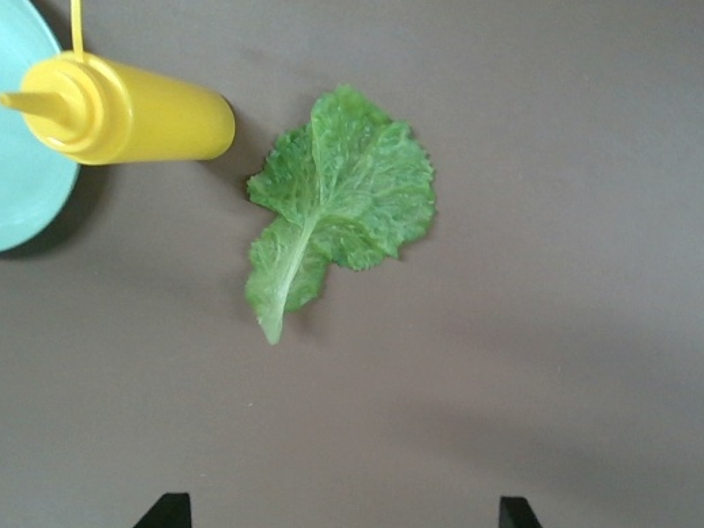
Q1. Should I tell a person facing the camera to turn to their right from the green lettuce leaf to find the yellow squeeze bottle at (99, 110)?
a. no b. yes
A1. b.

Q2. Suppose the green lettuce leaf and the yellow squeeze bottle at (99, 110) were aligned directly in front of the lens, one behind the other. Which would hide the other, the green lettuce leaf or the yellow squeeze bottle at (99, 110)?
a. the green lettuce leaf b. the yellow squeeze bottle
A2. b.

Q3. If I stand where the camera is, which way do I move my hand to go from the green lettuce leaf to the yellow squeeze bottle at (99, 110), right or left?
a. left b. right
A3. a.

